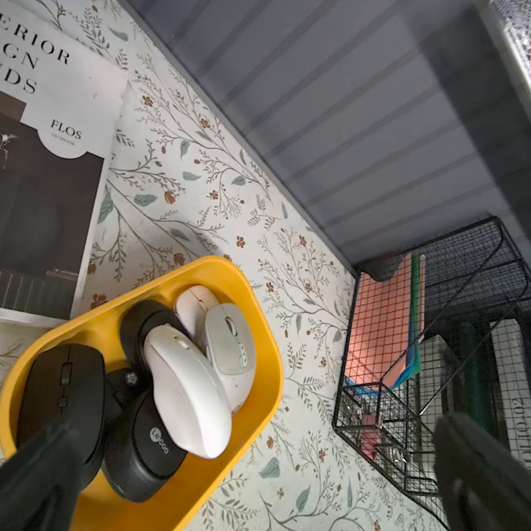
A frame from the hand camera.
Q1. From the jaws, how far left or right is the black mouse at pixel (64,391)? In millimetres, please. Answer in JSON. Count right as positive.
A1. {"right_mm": -141}

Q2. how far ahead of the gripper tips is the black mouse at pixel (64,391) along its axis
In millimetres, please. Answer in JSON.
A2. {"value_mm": 129}

